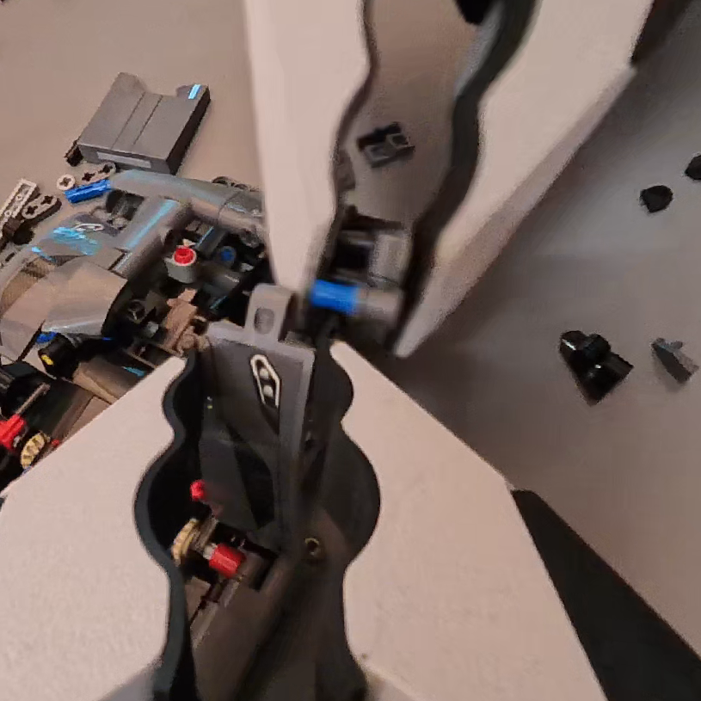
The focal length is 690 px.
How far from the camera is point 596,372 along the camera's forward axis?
22.1 centimetres

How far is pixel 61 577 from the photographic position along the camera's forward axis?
74mm

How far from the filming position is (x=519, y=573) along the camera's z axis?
82mm

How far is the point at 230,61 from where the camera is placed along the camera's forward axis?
0.296 metres

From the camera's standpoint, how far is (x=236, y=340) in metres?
0.135

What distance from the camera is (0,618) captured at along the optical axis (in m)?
0.068

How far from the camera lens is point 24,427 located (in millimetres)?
186
